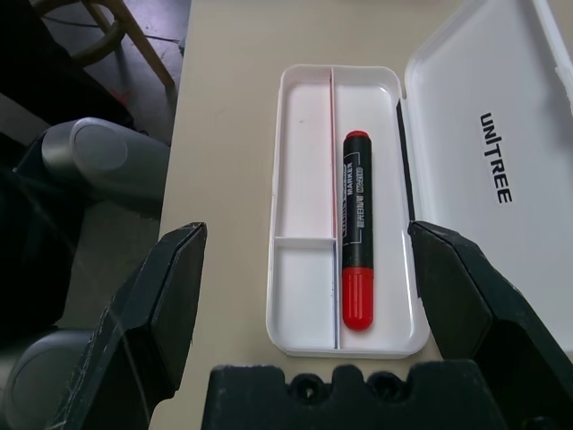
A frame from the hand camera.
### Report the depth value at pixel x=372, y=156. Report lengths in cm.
23.1 centimeters

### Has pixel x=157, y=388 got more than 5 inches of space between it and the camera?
no

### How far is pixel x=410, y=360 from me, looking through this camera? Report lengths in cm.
19.0 centimeters

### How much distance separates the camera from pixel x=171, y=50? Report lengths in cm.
125.5 centimeters

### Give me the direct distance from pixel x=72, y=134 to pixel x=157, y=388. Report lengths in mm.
370 millimeters

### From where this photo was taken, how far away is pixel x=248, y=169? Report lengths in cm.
23.6 centimeters

